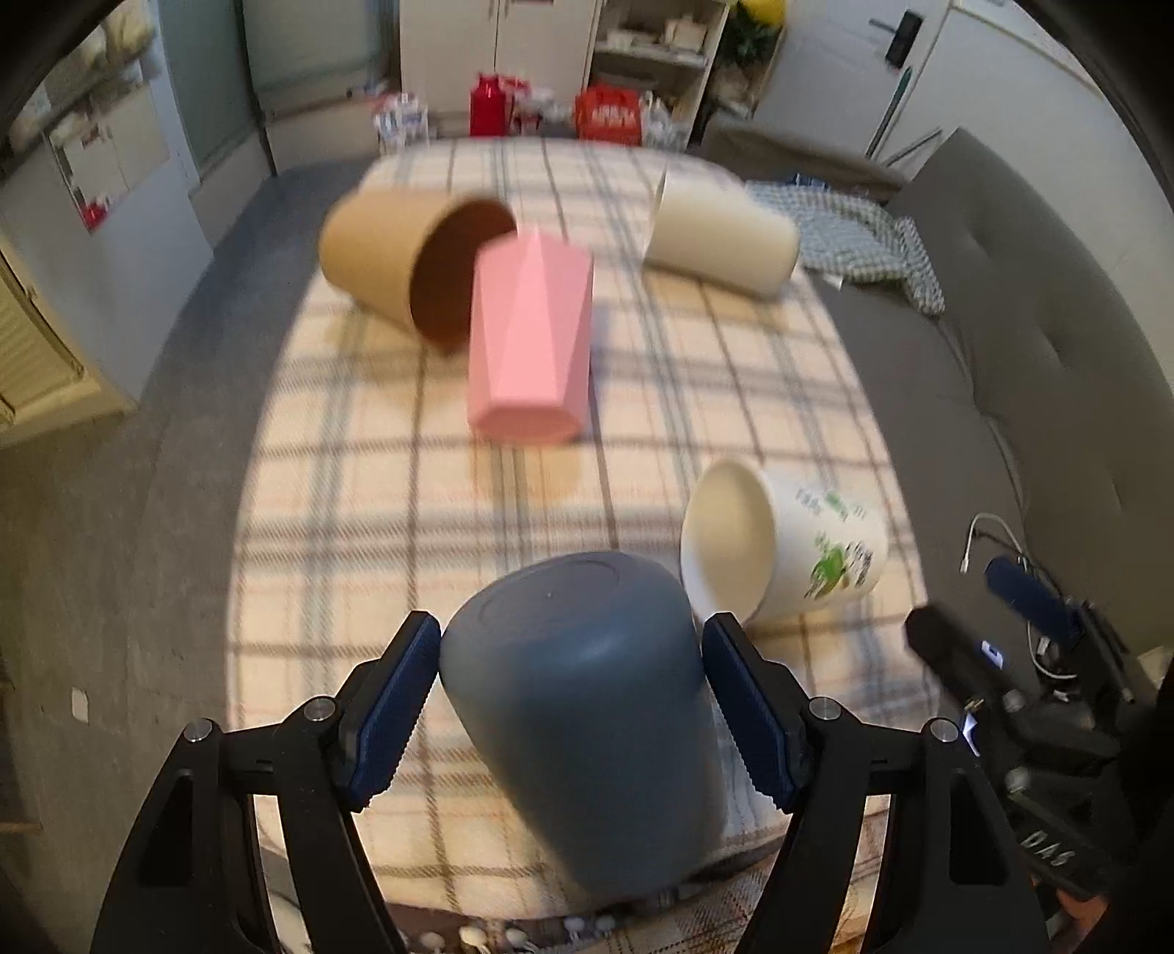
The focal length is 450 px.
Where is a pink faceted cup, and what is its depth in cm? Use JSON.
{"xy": [532, 282], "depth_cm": 18.8}
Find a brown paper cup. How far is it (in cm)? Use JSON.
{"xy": [401, 249], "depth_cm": 17.2}
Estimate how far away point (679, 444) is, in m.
0.235
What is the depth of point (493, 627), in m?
0.100
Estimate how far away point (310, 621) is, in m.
0.176
